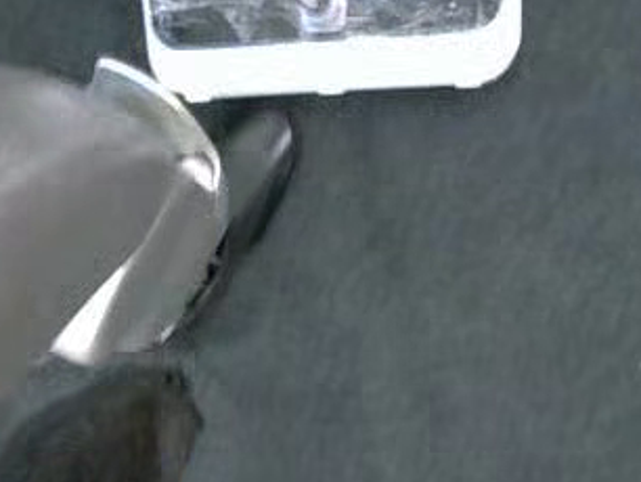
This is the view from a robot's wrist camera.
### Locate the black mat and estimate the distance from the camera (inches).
(593, 160), 22.0 inches

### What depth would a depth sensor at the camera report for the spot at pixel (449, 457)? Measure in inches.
It's 23.9 inches away.

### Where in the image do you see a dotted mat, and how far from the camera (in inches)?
There isn't a dotted mat in this view.

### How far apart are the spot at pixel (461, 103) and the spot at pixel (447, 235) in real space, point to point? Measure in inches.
I'd say 3.5 inches.

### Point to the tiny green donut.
I'd need a view that shows the tiny green donut, and this one doesn't.

